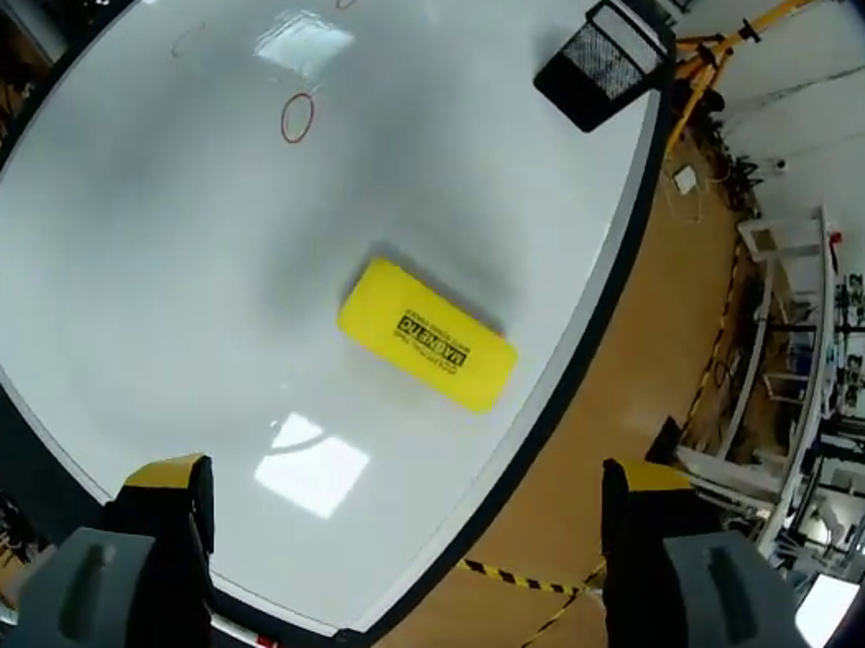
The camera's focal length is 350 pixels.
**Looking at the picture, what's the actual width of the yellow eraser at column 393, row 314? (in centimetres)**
approx. 4.6 centimetres

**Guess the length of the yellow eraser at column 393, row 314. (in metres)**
approx. 0.108 metres

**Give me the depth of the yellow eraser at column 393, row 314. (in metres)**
approx. 0.198 metres

